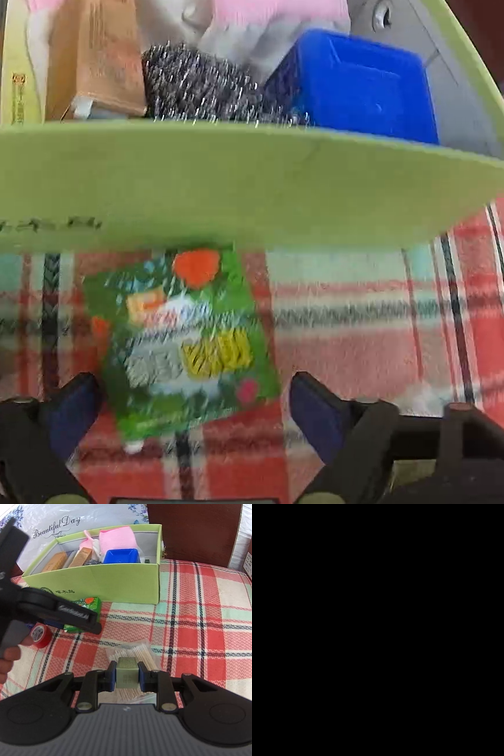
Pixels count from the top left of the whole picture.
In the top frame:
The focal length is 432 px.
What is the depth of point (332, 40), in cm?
12.7
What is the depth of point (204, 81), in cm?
13.3
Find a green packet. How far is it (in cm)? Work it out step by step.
Pixel: (186, 341)
Edge pixels: (153, 257), (204, 423)
Span in the image = sqrt((204 - 153)**2 + (423 - 257)**2) = 174 px
True span ~ 6.2 cm
Distance from the camera = focal length * true span / span in the image = 432 * 6.2 / 174 = 15.4 cm
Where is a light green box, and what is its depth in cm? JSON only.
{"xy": [142, 184], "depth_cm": 12.0}
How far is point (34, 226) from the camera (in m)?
0.14
